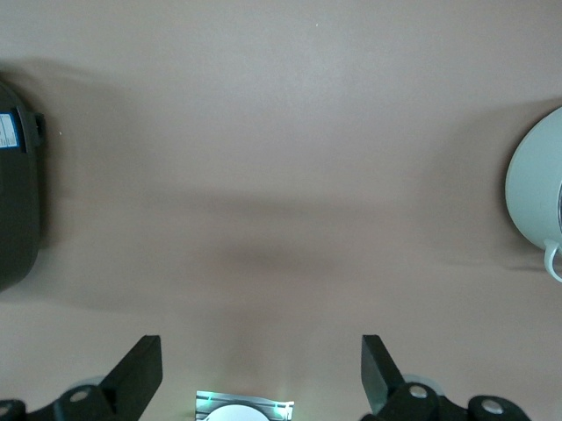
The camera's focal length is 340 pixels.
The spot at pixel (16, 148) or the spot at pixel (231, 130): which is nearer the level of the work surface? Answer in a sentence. The spot at pixel (231, 130) is lower.
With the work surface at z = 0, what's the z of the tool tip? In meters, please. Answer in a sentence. I'd estimate 0.413m.
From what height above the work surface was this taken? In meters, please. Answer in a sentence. The camera is at 0.552m.
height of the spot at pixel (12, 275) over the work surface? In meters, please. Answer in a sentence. Its height is 0.094m.
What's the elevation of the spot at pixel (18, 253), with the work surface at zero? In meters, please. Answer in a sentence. Its height is 0.082m.
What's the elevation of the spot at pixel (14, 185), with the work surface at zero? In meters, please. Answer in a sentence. Its height is 0.080m.
